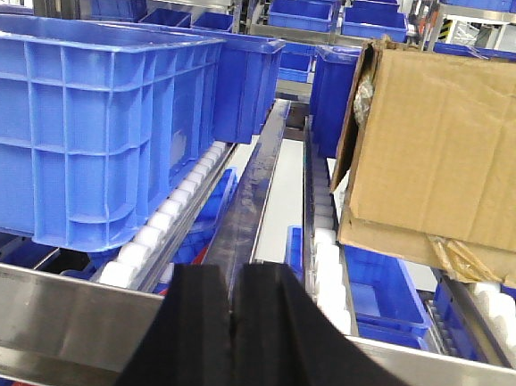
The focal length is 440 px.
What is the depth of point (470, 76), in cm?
38.2
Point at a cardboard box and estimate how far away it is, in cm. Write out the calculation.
Pixel: (429, 154)
Endpoints: (418, 262), (454, 56)
Apparent size = √((454 - 418)² + (262 - 56)²) = 209 px
Physical size ≈ 19.4 cm
Depth = focal length · physical size / apparent size = 440 · 19.4 / 209 = 40.8 cm
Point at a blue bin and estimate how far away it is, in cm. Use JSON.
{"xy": [336, 61], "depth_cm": 70.0}
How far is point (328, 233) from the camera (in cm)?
49.0
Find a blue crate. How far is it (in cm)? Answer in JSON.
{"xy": [76, 119], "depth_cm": 33.5}
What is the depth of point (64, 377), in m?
0.32
